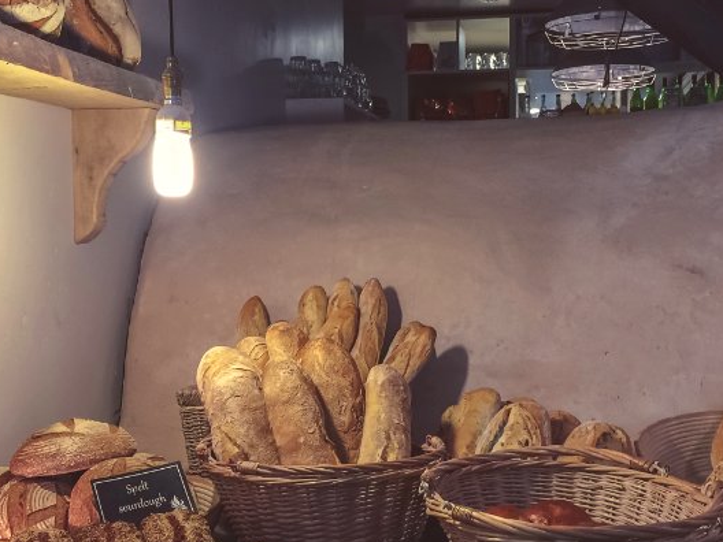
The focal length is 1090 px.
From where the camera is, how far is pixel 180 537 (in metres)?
1.60

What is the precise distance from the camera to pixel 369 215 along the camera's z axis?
8.60 ft

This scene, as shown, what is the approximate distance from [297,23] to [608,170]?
7.38 feet

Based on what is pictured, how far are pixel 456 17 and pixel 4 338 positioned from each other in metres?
6.17

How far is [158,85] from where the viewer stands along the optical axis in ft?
7.01

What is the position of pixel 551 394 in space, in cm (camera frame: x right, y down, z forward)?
(41, 27, 235)

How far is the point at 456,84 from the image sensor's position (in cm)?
767

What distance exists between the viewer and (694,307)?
2382 millimetres

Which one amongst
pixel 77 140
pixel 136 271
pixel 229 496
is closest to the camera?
pixel 229 496

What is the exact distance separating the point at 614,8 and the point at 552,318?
1806 mm

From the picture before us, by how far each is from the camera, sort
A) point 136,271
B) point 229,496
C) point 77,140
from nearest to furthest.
point 229,496 → point 77,140 → point 136,271

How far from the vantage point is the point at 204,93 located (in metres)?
3.15

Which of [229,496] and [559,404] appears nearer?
[229,496]

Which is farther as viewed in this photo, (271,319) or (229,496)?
(271,319)

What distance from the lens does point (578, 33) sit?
163 inches

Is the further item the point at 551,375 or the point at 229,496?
the point at 551,375

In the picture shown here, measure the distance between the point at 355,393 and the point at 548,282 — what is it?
2.10 ft

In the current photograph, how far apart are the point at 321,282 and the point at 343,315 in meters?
0.21

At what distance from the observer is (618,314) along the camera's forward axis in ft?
7.87

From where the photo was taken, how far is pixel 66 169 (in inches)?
88.4

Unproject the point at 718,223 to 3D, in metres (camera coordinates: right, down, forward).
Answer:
(0.80, -0.11, 2.46)

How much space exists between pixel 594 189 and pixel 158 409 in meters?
1.14

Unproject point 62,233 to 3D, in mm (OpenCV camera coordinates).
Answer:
(-617, -77, 2244)
